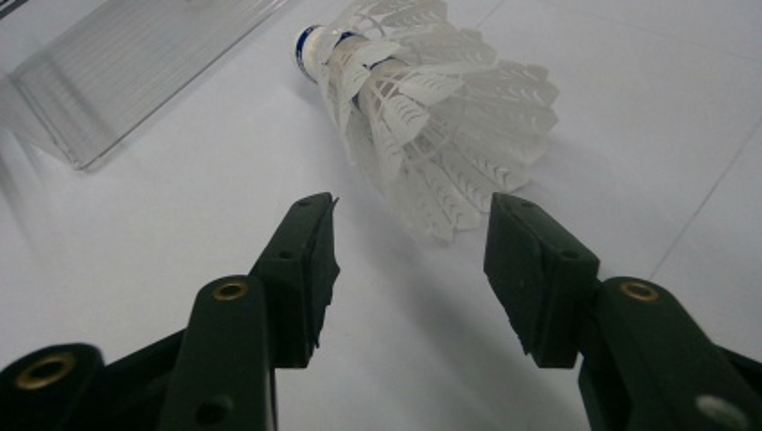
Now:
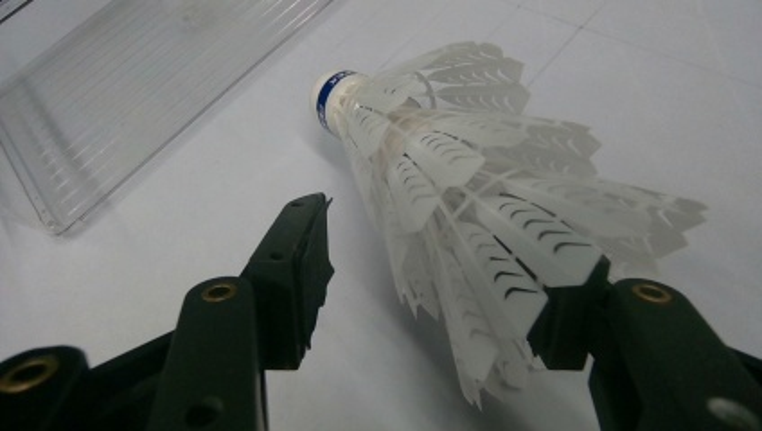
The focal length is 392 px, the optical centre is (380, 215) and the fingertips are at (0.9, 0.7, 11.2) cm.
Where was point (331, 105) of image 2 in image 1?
[307, 50]
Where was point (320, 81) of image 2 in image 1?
[298, 33]
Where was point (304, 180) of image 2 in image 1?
[288, 118]
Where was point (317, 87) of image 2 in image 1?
[296, 37]
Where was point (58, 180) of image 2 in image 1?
[79, 129]
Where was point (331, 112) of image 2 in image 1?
[307, 56]
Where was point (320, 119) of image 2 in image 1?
[299, 63]
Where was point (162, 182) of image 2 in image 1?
[169, 125]
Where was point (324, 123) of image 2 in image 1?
[301, 65]
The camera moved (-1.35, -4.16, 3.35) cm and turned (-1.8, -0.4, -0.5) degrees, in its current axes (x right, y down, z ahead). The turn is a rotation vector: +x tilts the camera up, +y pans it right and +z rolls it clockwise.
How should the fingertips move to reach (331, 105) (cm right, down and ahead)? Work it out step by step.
Same point in image 1: (307, 50)
Lens distortion: small
Without the rotation = (307, 50) rotated by (1.8, 0.4, 0.5) degrees = (310, 35)
Parallax in y = 35 − 105 = -70 px
Pixels from centre = 35 − 215 = -180 px
Depth = (focal length × move down − pixels from centre × move ahead) ÷ parallax = (392 × (-4.16) − (-180) × 3.35) ÷ (-70) = (-1630.72 − (-603)) ÷ (-70) = -1027.72 ÷ (-70) = 14.7 cm
Right of the camera = (x − centre x) × depth ÷ focal length = (331 − 380) × 14.7 ÷ 392 = -1.8 cm
Down from the camera = (y − centre y) × depth ÷ focal length = (105 − 215) × 14.7 ÷ 392 = -4.1 cm
Offset = (right, down, depth) − fingertips = (-1.8, -4.1, 14.7) − (0.9, 0.7, 11.2) = (-2.7, -4.8, 3.5) cm
If I closed now, would that point be between the fingertips? no
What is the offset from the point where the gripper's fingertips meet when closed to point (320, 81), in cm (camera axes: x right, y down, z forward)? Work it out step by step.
Same point in image 1: (298, 33)
Lens distortion: small
Without the rotation = (298, 33) rotated by (1.8, 0.4, 0.5) degrees = (301, 17)
Parallax in y = 17 − 81 = -64 px
Pixels from centre = 17 − 215 = -198 px
Depth = (focal length × move down − pixels from centre × move ahead) ÷ parallax = (392 × (-4.16) − (-198) × 3.35) ÷ (-64) = (-1630.72 − (-663.3)) ÷ (-64) = -967.42 ÷ (-64) = 15.1 cm
Right of the camera = (x − centre x) × depth ÷ focal length = (320 − 380) × 15.1 ÷ 392 = -2.3 cm
Down from the camera = (y − centre y) × depth ÷ focal length = (81 − 215) × 15.1 ÷ 392 = -5.2 cm
Offset = (right, down, depth) − fingertips = (-2.3, -5.2, 15.1) − (0.9, 0.7, 11.2) = (-3.2, -5.9, 3.9) cm
If I closed now, would that point be between the fingertips? no
